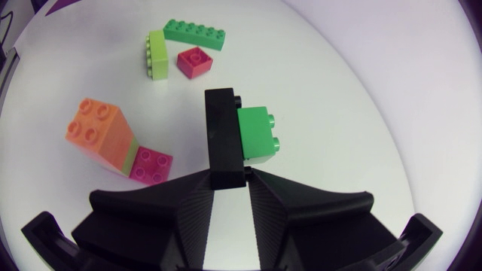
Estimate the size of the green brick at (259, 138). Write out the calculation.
Actual span ≈ 3.6 cm
Endpoints: (255, 107), (262, 157)
Apparent span = √((262 - 255)² + (157 - 107)²) = 50 px
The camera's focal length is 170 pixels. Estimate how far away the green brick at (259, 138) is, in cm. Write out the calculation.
Depth = focal length · actual span / apparent span = 170 · 3.6 / 50 = 12.2 cm
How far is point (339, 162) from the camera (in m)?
0.224
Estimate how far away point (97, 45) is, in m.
0.176
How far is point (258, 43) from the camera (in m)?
0.294
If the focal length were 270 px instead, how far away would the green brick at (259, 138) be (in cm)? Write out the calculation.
Depth = focal length · actual span / apparent span = 270 · 3.6 / 50 = 19.4 cm
